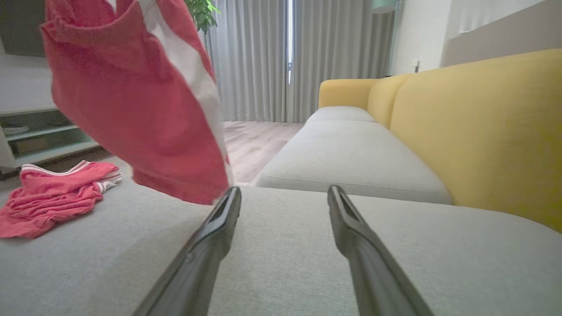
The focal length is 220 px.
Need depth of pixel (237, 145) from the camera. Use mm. 2324
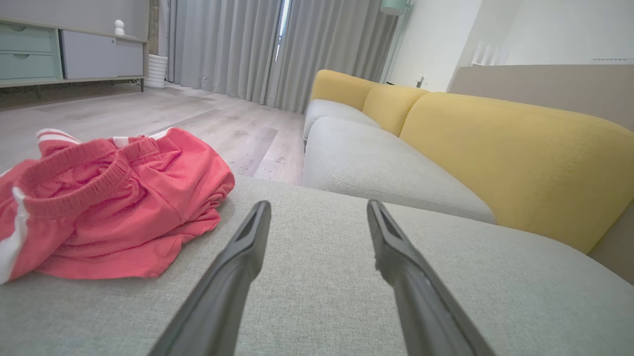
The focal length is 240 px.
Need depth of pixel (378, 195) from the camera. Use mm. 648
